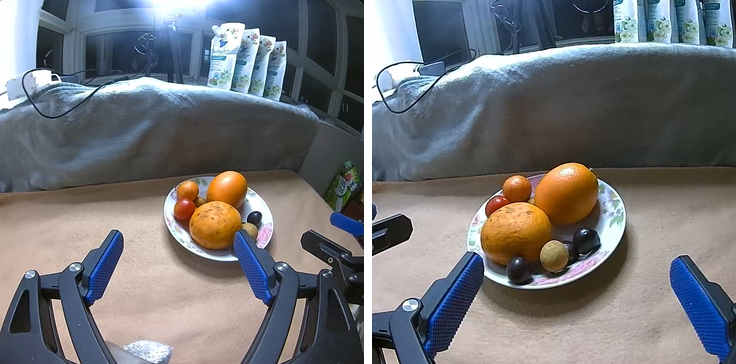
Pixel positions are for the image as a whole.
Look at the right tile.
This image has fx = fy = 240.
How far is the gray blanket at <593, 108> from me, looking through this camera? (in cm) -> 29.1 cm
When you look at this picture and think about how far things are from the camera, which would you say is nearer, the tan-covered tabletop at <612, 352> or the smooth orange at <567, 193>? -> the tan-covered tabletop
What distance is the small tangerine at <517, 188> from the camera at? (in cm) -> 28.3 cm
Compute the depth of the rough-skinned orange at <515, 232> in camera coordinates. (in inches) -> 8.2 in
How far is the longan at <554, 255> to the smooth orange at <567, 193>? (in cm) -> 6.9 cm
